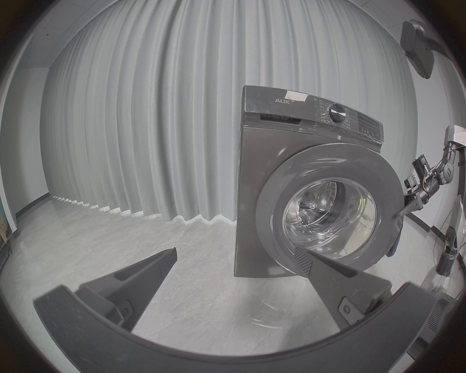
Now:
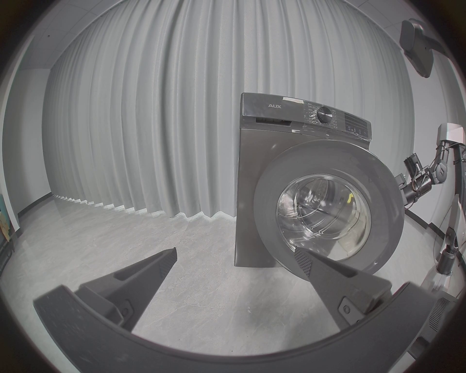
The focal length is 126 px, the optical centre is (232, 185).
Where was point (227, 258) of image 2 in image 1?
[226, 268]
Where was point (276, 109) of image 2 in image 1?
[283, 104]
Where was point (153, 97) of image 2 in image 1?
[148, 94]
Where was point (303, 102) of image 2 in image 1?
[312, 98]
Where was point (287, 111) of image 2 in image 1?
[297, 107]
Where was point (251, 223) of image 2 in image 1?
[253, 234]
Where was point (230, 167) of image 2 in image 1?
[230, 169]
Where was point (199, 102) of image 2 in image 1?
[197, 100]
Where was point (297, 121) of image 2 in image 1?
[307, 119]
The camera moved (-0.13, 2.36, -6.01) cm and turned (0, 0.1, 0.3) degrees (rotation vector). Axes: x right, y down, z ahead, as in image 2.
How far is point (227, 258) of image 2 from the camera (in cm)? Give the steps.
Same point in image 1: (226, 268)
Lens distortion: too large to triangulate
Depth ≈ 71.6 cm
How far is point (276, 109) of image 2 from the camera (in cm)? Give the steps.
Same point in image 1: (283, 104)
Lens distortion: too large to triangulate
Depth ≈ 35.8 cm
